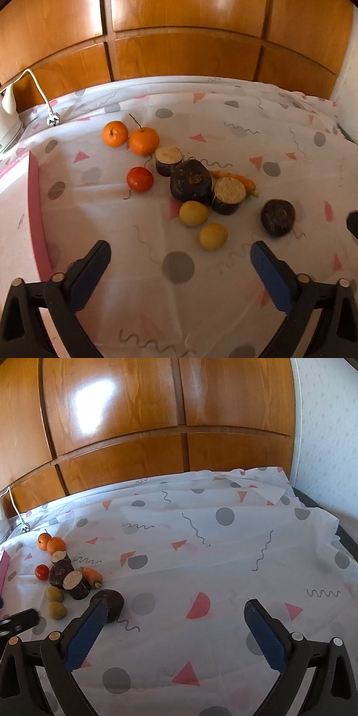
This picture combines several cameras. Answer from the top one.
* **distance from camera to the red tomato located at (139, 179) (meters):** 0.179
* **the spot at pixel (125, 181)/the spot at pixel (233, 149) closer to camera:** spot at pixel (125, 181)
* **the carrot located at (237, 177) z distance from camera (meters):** 0.189
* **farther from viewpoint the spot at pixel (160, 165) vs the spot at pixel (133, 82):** spot at pixel (133, 82)
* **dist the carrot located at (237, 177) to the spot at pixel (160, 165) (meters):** 0.090
